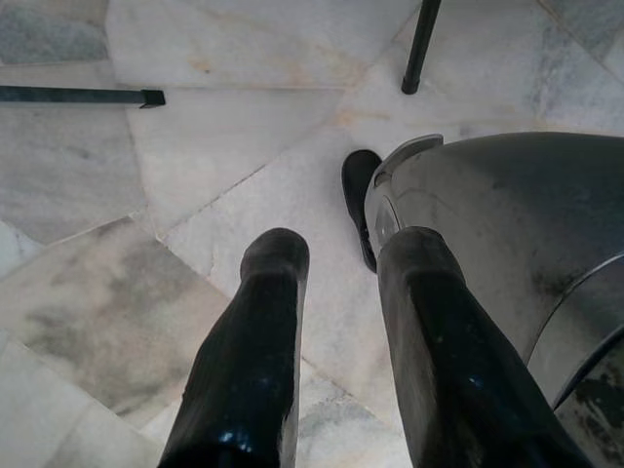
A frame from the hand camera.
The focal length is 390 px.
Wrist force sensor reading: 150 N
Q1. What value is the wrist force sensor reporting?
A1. The wrist force sensor is reporting 150 N.

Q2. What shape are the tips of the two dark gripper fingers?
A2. Rounded

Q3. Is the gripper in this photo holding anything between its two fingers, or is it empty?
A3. Empty, nothing held

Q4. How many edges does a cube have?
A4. A cube has 12 edges.

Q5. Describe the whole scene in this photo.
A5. Two dark, glossy gripper fingers reach in from the bottom of the view above a floor of pale, veined stone slabs. A large, shiny, curved metallic object sits on the right, with a small black rounded piece sticking out beside it. Two thin dark legs or bars come in from the top and the left.

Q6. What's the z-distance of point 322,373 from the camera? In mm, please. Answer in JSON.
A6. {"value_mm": 627}

